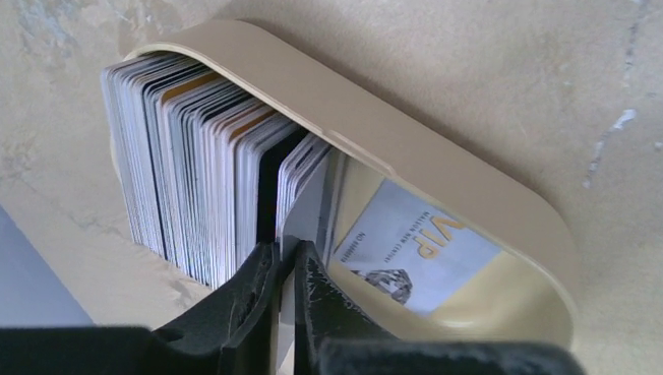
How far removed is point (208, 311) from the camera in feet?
0.275

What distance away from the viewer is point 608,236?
16.1 cm

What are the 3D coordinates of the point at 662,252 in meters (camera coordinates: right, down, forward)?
(0.115, 0.023, 0.157)

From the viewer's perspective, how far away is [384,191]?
185mm

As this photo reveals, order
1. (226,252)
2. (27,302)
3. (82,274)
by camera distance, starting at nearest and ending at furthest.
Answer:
(226,252) → (82,274) → (27,302)

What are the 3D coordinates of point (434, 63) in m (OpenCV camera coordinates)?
(0.036, -0.043, 0.152)

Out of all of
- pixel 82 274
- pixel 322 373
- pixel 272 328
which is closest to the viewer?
pixel 322 373

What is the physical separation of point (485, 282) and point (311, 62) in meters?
0.116

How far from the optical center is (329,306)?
0.288 feet

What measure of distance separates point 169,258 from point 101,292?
0.260 m

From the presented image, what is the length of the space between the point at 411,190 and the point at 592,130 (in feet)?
0.214

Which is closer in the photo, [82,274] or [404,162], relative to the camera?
[404,162]

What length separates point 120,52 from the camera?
8.28 inches

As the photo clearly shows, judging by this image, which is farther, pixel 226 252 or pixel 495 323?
pixel 495 323

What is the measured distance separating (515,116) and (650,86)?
37 mm

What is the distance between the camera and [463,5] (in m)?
0.138

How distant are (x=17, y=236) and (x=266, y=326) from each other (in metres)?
0.435

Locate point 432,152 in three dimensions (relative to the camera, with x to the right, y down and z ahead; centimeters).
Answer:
(3.3, -1.2, 14.7)

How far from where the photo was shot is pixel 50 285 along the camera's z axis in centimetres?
44.0

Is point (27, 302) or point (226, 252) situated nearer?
point (226, 252)

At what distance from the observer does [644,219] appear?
0.153 m

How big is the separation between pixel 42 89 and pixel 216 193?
188mm

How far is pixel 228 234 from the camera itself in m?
0.152
